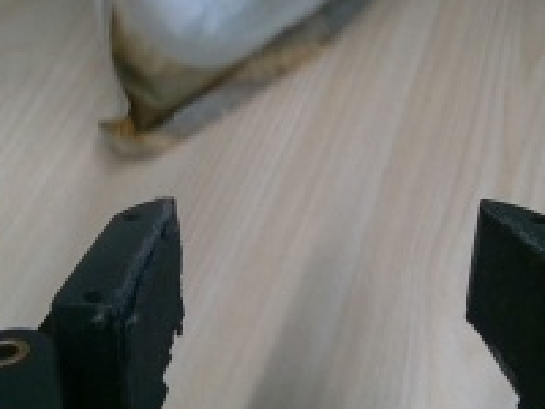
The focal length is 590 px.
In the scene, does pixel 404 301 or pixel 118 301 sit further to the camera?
pixel 404 301

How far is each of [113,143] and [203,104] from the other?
3.1cm

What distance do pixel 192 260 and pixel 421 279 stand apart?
0.213 ft

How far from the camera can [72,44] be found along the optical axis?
8.01 inches

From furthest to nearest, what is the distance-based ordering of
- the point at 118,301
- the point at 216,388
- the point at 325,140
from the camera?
the point at 325,140 > the point at 216,388 > the point at 118,301

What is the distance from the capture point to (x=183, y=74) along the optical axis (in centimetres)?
17.4

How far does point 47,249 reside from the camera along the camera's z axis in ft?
0.53

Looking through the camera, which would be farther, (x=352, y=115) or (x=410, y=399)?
(x=352, y=115)

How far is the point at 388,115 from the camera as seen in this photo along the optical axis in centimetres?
20.0

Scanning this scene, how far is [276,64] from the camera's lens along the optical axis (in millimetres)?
204

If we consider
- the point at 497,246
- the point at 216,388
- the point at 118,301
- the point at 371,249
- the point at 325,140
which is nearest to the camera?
the point at 118,301

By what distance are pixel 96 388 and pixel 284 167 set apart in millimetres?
120

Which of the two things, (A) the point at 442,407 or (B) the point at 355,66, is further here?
(B) the point at 355,66

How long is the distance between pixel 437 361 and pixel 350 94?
0.310 ft

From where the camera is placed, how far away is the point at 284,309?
15.9 cm

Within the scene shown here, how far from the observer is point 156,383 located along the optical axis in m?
0.09

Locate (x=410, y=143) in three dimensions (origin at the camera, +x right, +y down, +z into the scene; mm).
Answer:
(45, -20, 195)

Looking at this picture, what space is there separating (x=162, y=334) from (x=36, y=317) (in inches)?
3.02

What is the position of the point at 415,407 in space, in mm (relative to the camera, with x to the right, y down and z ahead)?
(36, 51, 148)

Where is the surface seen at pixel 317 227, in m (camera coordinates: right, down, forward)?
(0.013, 0.007, 0.174)

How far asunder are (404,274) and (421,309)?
0.01m

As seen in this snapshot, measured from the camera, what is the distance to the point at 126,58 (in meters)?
0.16

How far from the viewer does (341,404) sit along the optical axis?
0.15m
